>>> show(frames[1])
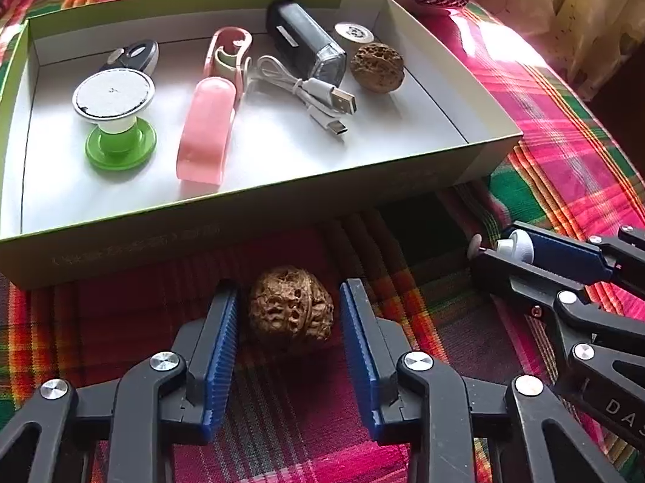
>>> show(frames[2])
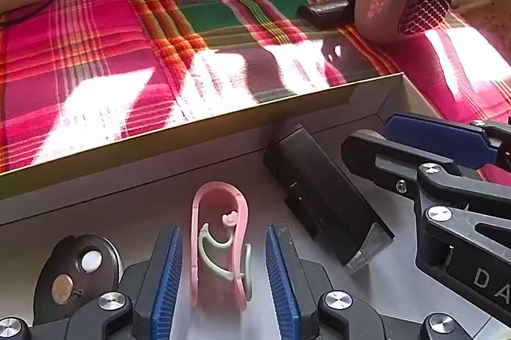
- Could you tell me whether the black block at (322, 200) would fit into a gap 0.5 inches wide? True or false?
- False.
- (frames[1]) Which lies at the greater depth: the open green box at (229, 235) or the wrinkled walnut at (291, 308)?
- the open green box
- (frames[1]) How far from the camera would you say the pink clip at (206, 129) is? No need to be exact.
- It's roughly 6 inches from the lens.
